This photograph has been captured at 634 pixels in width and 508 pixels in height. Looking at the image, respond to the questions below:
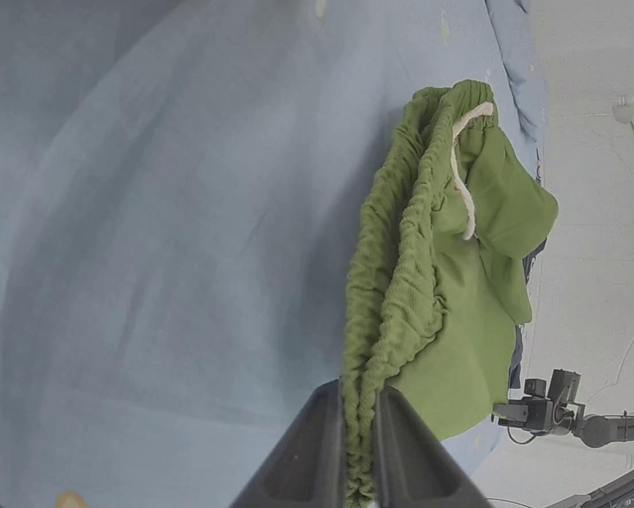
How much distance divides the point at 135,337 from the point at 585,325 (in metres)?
1.096

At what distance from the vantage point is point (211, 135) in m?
0.094

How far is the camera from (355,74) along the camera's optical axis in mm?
145

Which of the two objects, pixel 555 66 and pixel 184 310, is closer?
pixel 184 310

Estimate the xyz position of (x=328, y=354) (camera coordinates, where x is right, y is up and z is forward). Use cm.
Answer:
(0.5, -5.0, 14.6)

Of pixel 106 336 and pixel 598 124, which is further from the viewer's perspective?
pixel 598 124

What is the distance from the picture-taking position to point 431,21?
21.9 centimetres

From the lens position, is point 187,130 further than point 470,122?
No

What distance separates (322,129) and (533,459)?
1070mm

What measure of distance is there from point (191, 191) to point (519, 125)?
0.900 metres

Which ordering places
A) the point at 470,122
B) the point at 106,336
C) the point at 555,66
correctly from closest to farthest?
the point at 106,336, the point at 470,122, the point at 555,66

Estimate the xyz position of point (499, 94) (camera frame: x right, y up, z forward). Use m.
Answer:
(0.340, 0.301, 0.450)

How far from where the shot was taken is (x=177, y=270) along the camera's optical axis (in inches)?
3.59

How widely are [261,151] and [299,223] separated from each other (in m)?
0.034

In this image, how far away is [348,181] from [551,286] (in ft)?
3.355

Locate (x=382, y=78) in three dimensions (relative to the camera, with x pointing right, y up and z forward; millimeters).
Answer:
(39, 109, 164)

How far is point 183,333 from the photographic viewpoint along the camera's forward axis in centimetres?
9.4

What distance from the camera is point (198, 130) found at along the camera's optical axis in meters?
0.090

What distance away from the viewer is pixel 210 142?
0.094 m

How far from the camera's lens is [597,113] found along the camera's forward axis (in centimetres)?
84.5

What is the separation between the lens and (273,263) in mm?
119

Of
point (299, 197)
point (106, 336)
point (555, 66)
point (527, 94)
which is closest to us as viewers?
point (106, 336)
